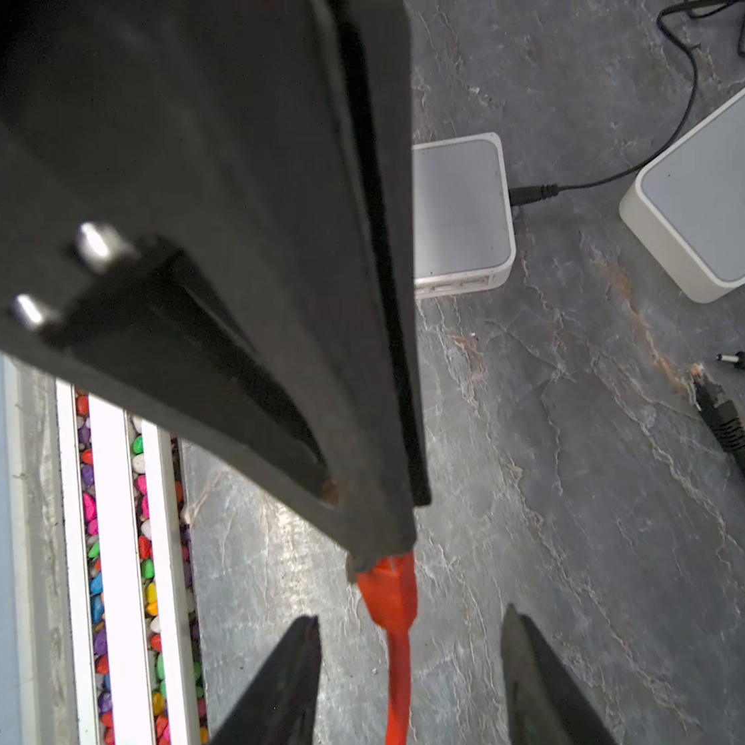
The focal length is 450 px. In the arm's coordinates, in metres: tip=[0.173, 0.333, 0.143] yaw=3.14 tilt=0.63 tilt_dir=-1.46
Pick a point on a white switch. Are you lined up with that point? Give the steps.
White switch: at (461, 207)
Going straight down, the gripper lands at: (407, 625)
Gap right in the image ≈ 0.021 m
Gap up in the image ≈ 0.151 m
Image right, in the arm's axes = (cos(yaw), sin(yaw)) = (cos(3.14), sin(3.14)) = (-1.000, 0.002)
Image up, in the arm's axes = (-sin(yaw), cos(yaw)) = (-0.002, -1.000)
Move = gap right × image right + gap up × image up = 0.021 × (-1.000, 0.002) + 0.151 × (-0.002, -1.000) = (-0.021, -0.151) m
New position = tip + move = (0.173, 0.333) + (-0.021, -0.151) = (0.152, 0.182) m
Distance to move = √((-0.021)² + (-0.151)²) = 0.152 m
Lined up (within 0.02 m)? 0.152 ≥ 0.02, so no
